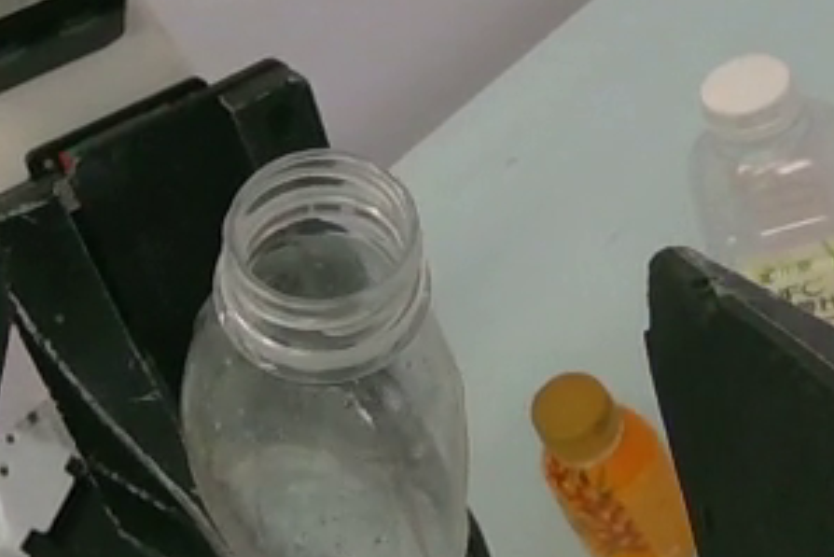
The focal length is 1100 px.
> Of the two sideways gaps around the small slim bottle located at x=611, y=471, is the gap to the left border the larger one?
Yes
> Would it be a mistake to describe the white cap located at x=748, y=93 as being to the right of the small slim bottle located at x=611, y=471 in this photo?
No
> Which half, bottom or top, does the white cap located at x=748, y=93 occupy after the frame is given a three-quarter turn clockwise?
Top
